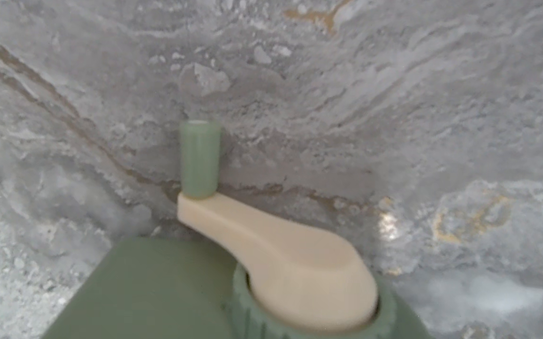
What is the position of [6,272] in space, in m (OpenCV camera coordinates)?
(-0.094, 0.034, 0.106)

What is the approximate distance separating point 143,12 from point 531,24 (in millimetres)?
102

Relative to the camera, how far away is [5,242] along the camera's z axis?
10.3cm

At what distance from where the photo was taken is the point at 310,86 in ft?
0.296

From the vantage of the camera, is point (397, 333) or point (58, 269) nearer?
point (397, 333)

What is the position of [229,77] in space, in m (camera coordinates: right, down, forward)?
(-0.012, -0.025, 0.089)

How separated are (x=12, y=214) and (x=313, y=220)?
0.100 metres

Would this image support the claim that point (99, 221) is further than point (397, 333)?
Yes

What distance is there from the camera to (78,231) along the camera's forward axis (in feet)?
0.334

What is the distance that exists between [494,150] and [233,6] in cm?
8.2

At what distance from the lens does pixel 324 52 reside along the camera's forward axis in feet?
0.288

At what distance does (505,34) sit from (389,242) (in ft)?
0.199

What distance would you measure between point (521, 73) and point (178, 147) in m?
0.096

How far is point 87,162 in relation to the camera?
0.312 ft

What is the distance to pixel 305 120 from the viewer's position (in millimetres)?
93

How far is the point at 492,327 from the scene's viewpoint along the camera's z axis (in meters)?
0.112

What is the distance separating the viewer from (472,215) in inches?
3.99

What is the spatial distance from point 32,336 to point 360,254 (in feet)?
0.398

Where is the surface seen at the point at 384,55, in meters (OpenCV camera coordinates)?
(0.030, -0.029, 0.088)

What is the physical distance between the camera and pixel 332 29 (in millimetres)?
86

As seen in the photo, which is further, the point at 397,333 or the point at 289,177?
the point at 289,177
